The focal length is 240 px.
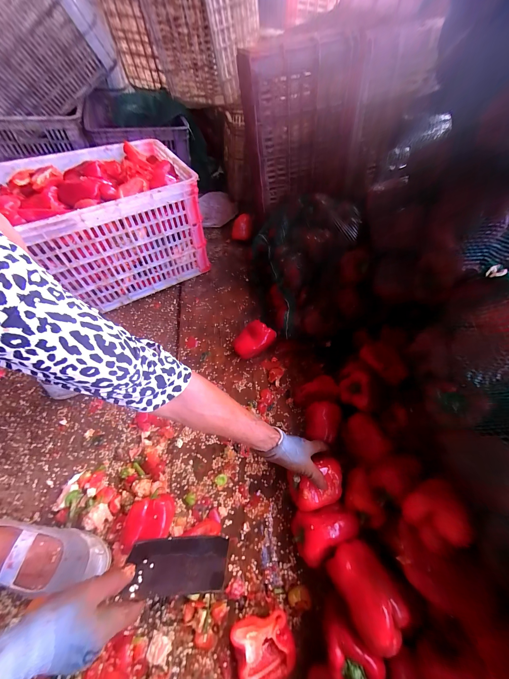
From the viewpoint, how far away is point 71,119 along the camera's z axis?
32.12 inches

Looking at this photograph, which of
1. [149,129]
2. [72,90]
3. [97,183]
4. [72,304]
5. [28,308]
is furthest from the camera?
[149,129]

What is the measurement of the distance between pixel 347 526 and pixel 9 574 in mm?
541

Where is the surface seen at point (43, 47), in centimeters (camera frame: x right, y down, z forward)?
(-61.2, -84.8, 68.5)

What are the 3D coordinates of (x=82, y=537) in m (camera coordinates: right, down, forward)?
(-0.306, 0.350, 0.418)

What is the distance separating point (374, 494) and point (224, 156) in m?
1.310

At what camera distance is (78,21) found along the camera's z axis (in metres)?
0.649

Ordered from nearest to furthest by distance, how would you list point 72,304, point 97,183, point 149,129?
point 72,304
point 97,183
point 149,129

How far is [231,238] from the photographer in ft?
2.871

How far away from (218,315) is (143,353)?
18.49 inches

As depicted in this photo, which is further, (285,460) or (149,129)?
(149,129)

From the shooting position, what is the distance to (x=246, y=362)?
0.646 metres

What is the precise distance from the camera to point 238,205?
121.3 cm

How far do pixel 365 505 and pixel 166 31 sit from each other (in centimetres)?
133.3

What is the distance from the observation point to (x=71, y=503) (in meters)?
0.444

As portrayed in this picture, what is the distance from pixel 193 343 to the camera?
676 mm

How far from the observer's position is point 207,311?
2.410ft

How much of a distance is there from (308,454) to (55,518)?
19.28 inches

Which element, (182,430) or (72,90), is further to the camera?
(72,90)

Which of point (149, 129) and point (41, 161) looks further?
point (149, 129)

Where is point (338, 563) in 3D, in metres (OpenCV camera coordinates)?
(0.136, 0.364, 0.384)

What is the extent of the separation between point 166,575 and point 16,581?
263mm

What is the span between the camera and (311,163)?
82.7cm
